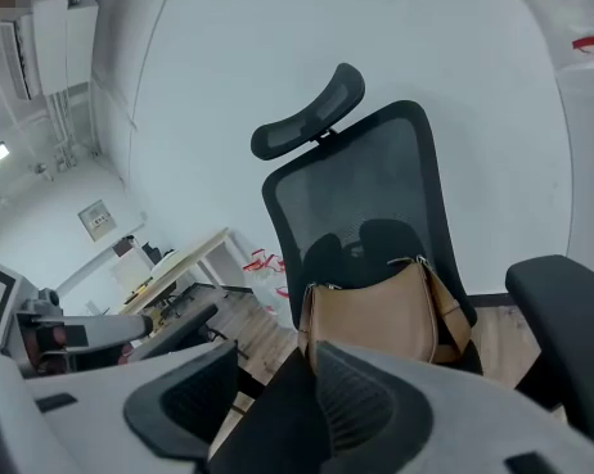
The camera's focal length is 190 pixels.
**I'd like to know which is nearer the camera: the bag at (376, 311) or the spot at pixel (261, 275).**
the bag at (376, 311)

**I need to know which is nearer the camera, the spot at pixel (153, 134) or the spot at pixel (147, 219).**
the spot at pixel (153, 134)

**I need to know: is the spot at pixel (440, 219) over 0.24 m from the camera?**
yes

**If you measured straight from the bag at (376, 311) to the spot at pixel (352, 127) with a ruler, what would you get? No need to be exact.**
about 0.47 m

**If I'm looking through this camera, how far away is the spot at pixel (243, 138)? No need to be exact.**
about 0.88 m

**i need the depth for the spot at pixel (230, 287)
No need to be exact.**
about 2.16 m

**the spot at pixel (352, 127) further than 1 m from cam**
no

**how far is the spot at pixel (153, 134) from the spot at pixel (440, 219) in real life
No need to be exact.**
about 1.88 m

